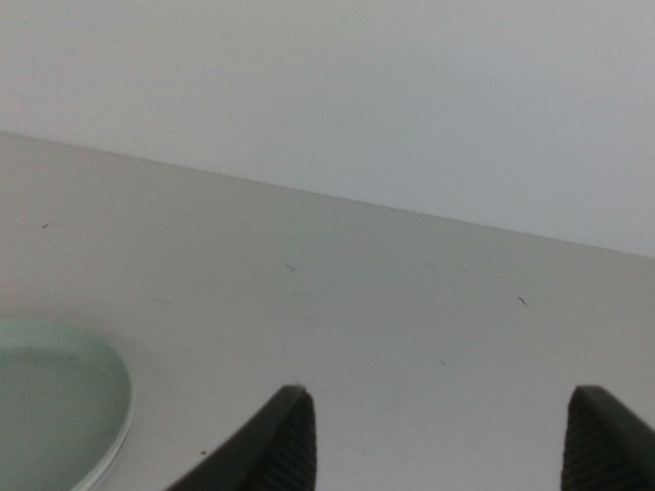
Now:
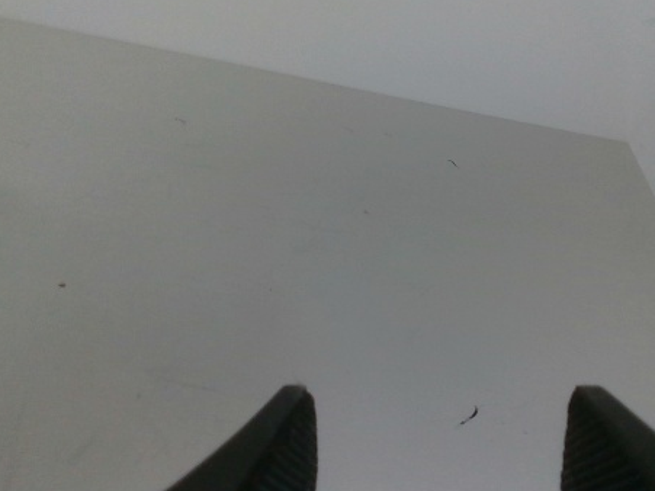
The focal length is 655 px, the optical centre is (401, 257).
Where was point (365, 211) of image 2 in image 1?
[452, 367]
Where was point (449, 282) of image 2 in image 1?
[524, 448]
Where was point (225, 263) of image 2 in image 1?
[336, 431]
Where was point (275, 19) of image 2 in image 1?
[374, 163]
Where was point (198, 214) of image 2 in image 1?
[313, 377]
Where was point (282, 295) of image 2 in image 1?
[383, 467]
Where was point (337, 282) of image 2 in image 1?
[428, 450]
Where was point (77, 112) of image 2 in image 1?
[213, 265]
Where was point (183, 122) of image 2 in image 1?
[298, 271]
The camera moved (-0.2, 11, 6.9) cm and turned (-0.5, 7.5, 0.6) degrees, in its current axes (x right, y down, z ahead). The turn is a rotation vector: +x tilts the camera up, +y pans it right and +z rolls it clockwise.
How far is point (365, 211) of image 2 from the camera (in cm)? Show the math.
In image 1: (452, 367)
Lens distortion: small
Corrected for the turn = (452, 367) rotated by (0.5, -7.5, -0.6) degrees = (367, 361)
Disparity in y = 361 - 211 = 150 px
Pixels from centre = 361 - 257 = 104 px
Depth = (focal length · move down - pixels from centre · move ahead) / disparity = (655 · 11 - 104 · 6.9) / 150 = (7205 - 717.6) / 150 = 6487.4 / 150 = 43.2 cm
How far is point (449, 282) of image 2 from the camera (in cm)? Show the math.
In image 1: (524, 448)
Lens distortion: small
Corrected for the turn = (524, 448) rotated by (0.5, -7.5, -0.6) degrees = (439, 438)
Disparity in y = 438 - 282 = 156 px
Pixels from centre = 438 - 257 = 181 px
Depth = (focal length · move down - pixels from centre · move ahead) / disparity = (655 · 11 - 181 · 6.9) / 156 = (7205 - 1248.9) / 156 = 5956.1 / 156 = 38.2 cm
